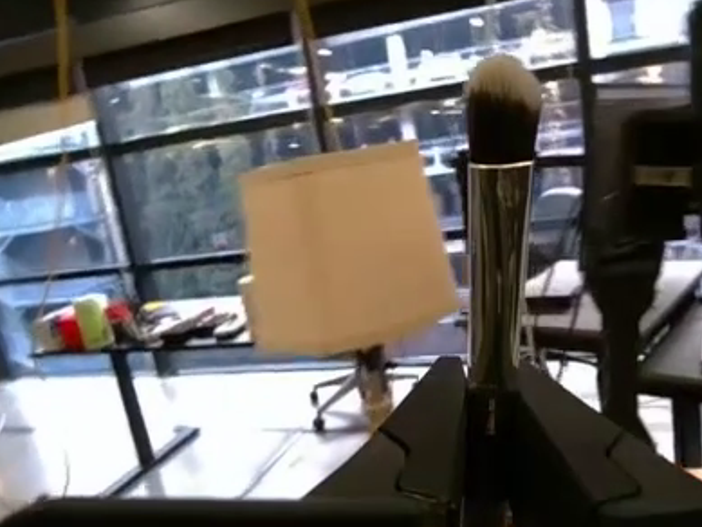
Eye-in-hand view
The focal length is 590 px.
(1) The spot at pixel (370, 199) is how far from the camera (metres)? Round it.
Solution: 0.6
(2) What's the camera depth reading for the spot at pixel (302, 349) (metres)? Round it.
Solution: 0.6
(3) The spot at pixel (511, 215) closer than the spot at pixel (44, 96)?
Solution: yes
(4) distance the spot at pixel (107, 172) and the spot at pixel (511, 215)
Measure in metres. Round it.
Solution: 4.4
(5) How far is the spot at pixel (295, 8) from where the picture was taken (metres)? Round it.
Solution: 3.2
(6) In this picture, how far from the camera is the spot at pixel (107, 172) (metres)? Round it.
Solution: 4.2
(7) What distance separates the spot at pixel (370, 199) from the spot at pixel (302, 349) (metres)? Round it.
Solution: 0.2
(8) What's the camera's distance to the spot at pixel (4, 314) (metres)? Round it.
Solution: 4.7
